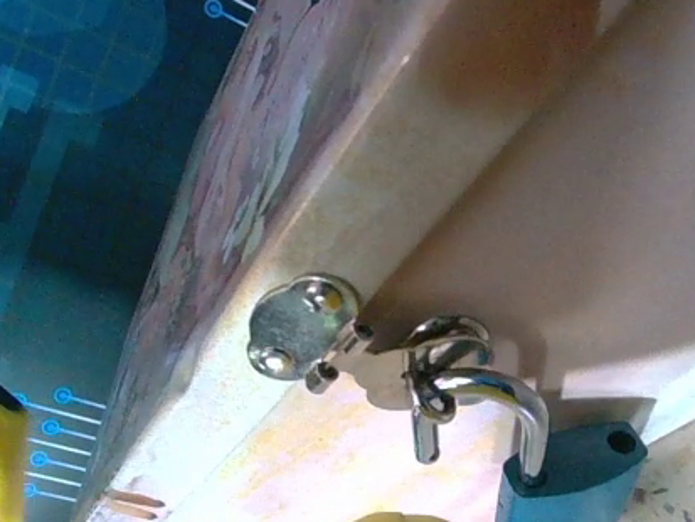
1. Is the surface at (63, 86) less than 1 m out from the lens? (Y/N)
Y.
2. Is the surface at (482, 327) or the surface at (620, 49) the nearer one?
The surface at (620, 49).
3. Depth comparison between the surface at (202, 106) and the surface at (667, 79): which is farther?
The surface at (202, 106).
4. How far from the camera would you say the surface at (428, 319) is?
Around 0.090 m.
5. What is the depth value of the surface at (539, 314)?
Around 0.090 m.
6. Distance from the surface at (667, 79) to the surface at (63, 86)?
Around 0.694 m.
